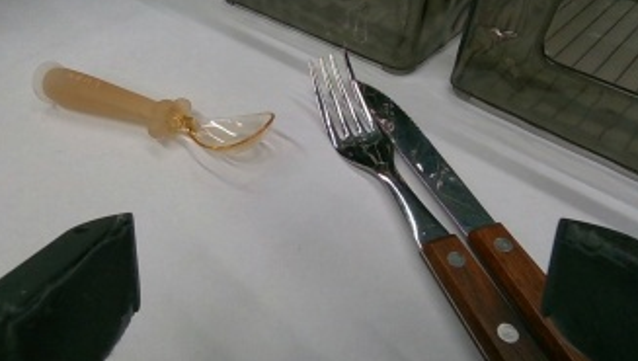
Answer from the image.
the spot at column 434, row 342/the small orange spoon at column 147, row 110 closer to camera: The spot at column 434, row 342
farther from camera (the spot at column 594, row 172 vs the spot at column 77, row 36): The spot at column 77, row 36
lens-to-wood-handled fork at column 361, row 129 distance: 19.2 cm
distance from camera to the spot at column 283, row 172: 17.8 cm
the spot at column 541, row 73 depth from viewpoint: 17.8 cm
